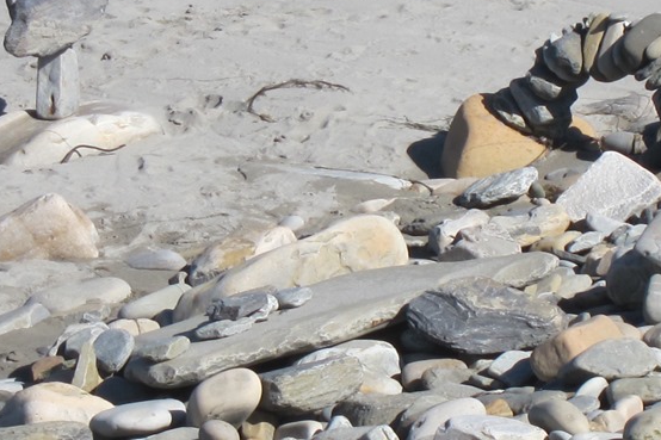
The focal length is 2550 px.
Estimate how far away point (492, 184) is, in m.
10.195
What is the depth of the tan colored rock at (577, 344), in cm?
685.9
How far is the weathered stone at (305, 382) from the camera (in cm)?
660.9
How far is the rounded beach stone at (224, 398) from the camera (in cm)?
656.2
